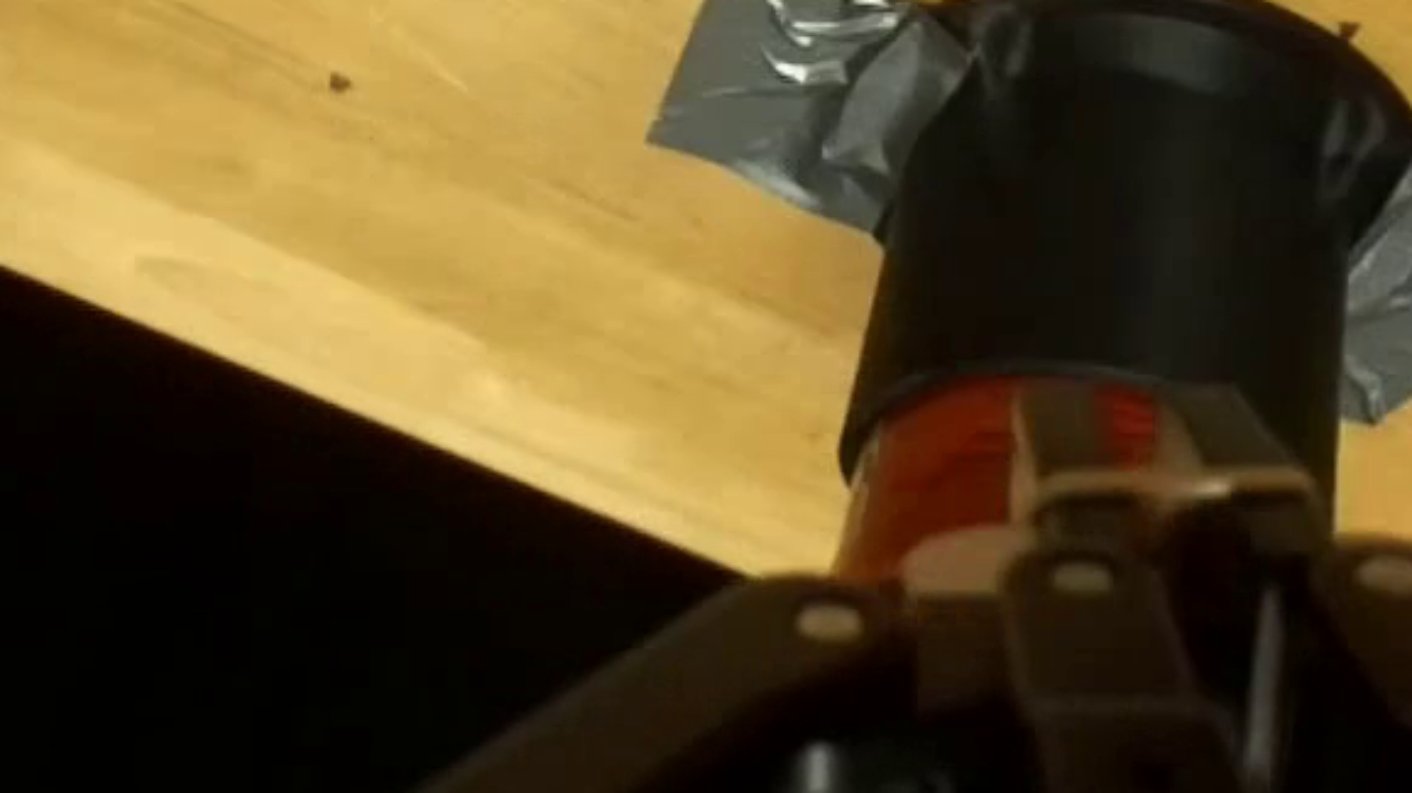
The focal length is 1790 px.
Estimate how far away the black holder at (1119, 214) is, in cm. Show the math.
True span ≈ 7.7 cm
Opposite edges: (884, 207), (1349, 275)
Span in the image = √((1349 - 884)² + (275 - 207)²) = 470 px
Distance from the camera = focal length × true span / span in the image = 1790 × 7.7 / 470 = 29.3 cm
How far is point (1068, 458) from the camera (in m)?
0.149
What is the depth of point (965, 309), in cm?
27.3
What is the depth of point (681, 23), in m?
0.320
